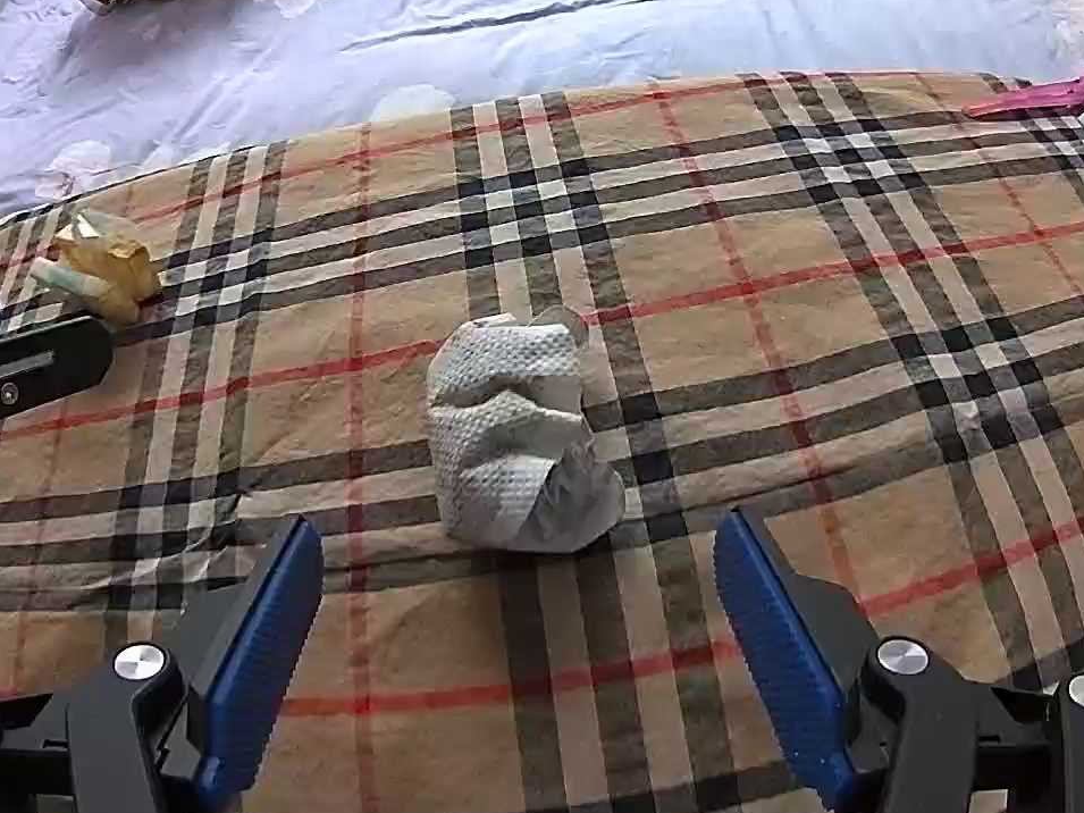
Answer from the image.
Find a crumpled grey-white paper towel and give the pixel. <519, 442>
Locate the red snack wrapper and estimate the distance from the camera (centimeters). This image doesn't seem to have a red snack wrapper in it.
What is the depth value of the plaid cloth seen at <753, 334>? 16.6 cm.
